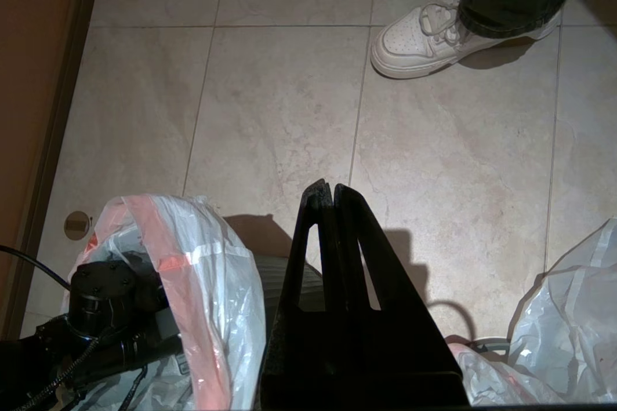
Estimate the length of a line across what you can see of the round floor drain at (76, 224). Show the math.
Real size ≈ 5.9 cm
Endpoints: (72, 239), (81, 211)
Size in pixels = √((81 − 72)² + (239 − 211)²) = 29 px
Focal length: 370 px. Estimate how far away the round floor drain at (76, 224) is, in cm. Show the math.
Depth = focal length × real size / size in pixels = 370 × 5.9 / 29 = 75.3 cm
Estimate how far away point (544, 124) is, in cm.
56.4
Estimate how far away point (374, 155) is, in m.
0.619
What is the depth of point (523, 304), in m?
0.526
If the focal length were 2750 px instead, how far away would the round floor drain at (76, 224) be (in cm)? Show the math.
Depth = focal length × real size / size in pixels = 2750 × 5.9 / 29 = 559.5 cm
